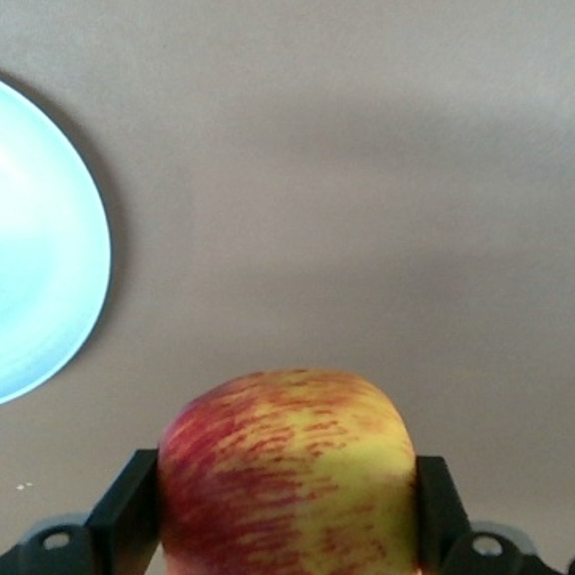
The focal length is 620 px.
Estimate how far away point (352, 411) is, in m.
0.143
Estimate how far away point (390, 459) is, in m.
0.139
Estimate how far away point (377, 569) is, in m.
0.129
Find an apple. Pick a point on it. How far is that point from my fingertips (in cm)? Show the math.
Where the fingertips would meet: at (288, 504), depth ≈ 16.4 cm
Apple: at (288, 531), depth ≈ 12.6 cm
Ahead = object depth − fingertip depth = 12.6 − 16.4 = -3.8 cm
Right of the fingertips ≈ 0.2 cm
Down from the fingertips ≈ -0.9 cm
Straight-line distance = √(ahead² + right² + down²) = √((-3.8)² + 0.2² + (-0.9)²) = 3.9 cm
